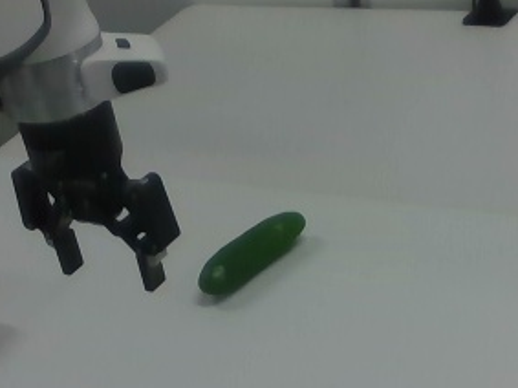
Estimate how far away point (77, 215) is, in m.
0.916
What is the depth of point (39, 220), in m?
0.954
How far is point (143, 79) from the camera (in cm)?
84.2
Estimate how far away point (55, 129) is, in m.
0.846
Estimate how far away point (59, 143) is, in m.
0.845
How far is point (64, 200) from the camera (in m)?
0.900
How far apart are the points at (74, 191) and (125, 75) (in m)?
0.117
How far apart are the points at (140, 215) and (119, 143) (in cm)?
6.1
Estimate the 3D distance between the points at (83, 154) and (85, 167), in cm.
1.1
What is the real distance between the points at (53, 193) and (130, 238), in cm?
7.9
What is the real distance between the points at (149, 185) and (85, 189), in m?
0.059
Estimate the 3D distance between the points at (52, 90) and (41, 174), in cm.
8.1
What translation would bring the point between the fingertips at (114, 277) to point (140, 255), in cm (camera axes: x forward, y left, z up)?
-5.4, -2.8, 1.9
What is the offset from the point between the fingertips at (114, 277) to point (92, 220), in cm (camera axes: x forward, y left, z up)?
-4.4, 1.2, 4.8
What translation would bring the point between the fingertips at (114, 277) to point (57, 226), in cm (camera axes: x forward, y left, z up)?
-2.4, 4.4, 4.4
